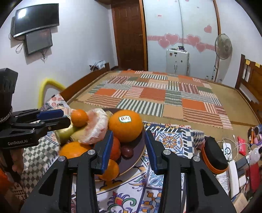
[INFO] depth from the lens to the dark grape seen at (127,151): 164 mm.
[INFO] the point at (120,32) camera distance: 2120 mm.
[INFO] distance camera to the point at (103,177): 114 mm.
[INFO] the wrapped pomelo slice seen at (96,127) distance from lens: 146 mm.
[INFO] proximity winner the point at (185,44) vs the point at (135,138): The point at (135,138).
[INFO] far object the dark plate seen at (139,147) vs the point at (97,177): The dark plate seen at (139,147).
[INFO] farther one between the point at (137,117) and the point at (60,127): The point at (137,117).
